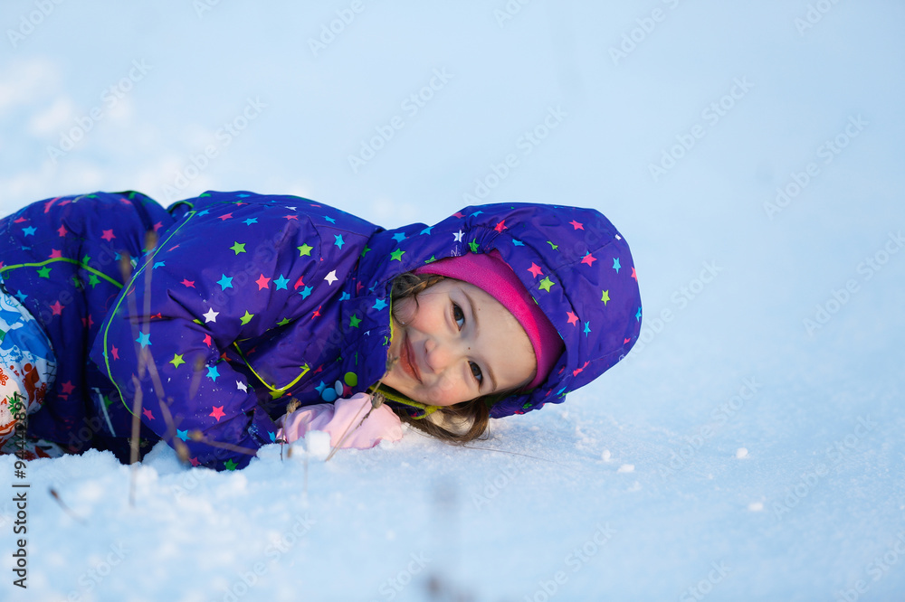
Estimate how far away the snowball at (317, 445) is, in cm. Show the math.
Opposite edges: (319, 430), (319, 460)
Physical size ≈ 2.4 cm
Apparent size = 460 - 430 = 30 px
Focal length ≈ 2270 px
Distance = focal length × physical size / apparent size = 2270 × 2.4 / 30 = 181.6 cm
